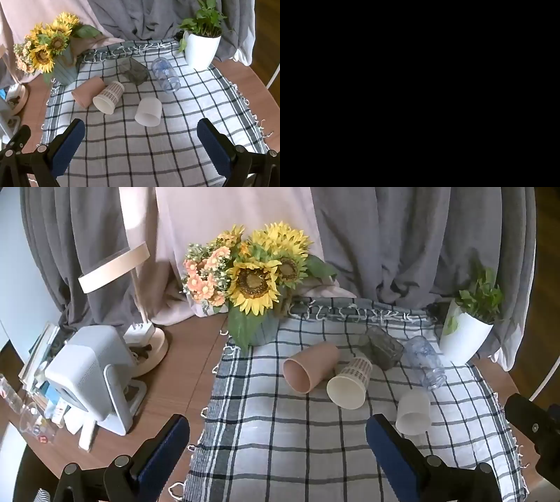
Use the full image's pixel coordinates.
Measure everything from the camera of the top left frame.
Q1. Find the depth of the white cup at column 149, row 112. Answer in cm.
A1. 33.5 centimeters

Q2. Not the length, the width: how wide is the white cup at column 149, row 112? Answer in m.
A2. 0.066 meters

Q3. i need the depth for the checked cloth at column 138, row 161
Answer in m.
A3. 0.306 meters

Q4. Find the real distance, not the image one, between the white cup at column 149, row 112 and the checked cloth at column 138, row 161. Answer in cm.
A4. 13.2 centimeters

